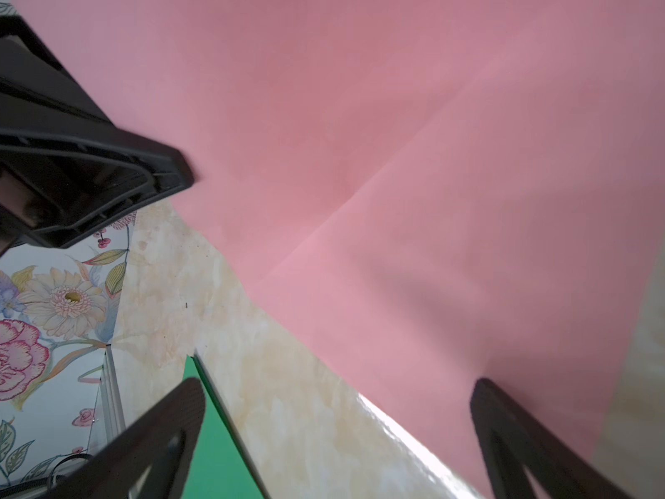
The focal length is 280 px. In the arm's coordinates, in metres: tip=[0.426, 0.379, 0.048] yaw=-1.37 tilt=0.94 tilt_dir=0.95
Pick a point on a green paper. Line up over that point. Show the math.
Green paper: at (220, 477)
Going straight down, the gripper lands at: (390, 378)
Offset right in the image ≈ -0.145 m
Offset up in the image ≈ -0.091 m
Image right, in the arm's axes = (cos(yaw), sin(yaw)) = (cos(-1.37), sin(-1.37)) = (0.199, -0.980)
Image up, in the arm's axes = (-sin(yaw), cos(yaw)) = (0.980, 0.199)
Move = offset right · image right + offset up · image up = -0.145 · (0.199, -0.980) + (-0.091) · (0.980, 0.199) = (-0.118, 0.124) m
Goal = tip + move = (0.426, 0.379) + (-0.118, 0.124) = (0.308, 0.503) m
Length of the move = √((-0.118)² + 0.124²) = 0.171 m
Lined up already (within 0.02 m)? 0.171 ≥ 0.02, so no
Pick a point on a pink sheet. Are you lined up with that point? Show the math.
Pink sheet: at (436, 156)
Going straight down, the gripper lands at: (390, 378)
Offset right in the image ≈ 0.029 m
Offset up in the image ≈ 0.080 m
Image right, in the arm's axes = (cos(yaw), sin(yaw)) = (cos(-1.37), sin(-1.37)) = (0.199, -0.980)
Image up, in the arm's axes = (-sin(yaw), cos(yaw)) = (0.980, 0.199)
Move = offset right · image right + offset up · image up = 0.029 · (0.199, -0.980) + 0.080 · (0.980, 0.199) = (0.084, -0.013) m
Goal = tip + move = (0.426, 0.379) + (0.084, -0.013) = (0.510, 0.366) m
Length of the move = √(0.084² + (-0.013)²) = 0.085 m
Lined up (within 0.02 m)? 0.085 ≥ 0.02, so no
